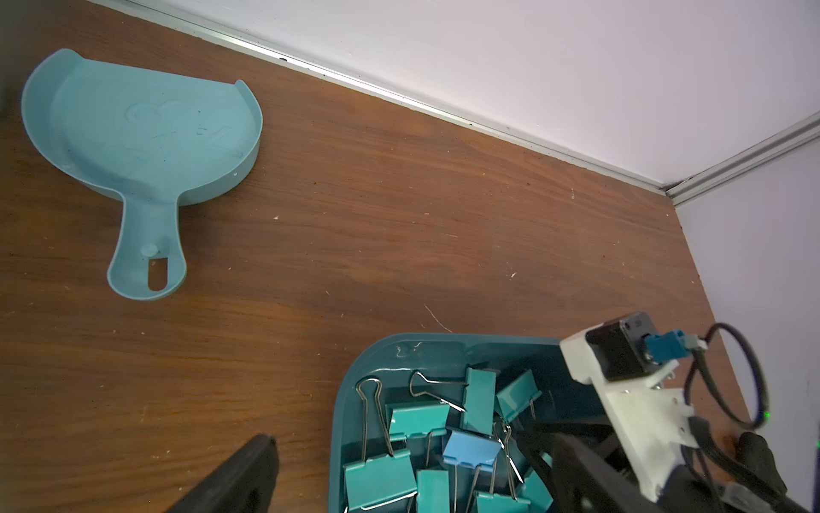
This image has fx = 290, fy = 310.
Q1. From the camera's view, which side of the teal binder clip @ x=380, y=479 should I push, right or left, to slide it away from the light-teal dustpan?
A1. Left

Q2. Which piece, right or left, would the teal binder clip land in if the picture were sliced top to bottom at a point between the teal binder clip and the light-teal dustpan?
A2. Right

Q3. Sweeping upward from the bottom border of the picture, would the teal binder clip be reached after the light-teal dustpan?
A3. No

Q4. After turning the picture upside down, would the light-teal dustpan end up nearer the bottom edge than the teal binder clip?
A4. Yes

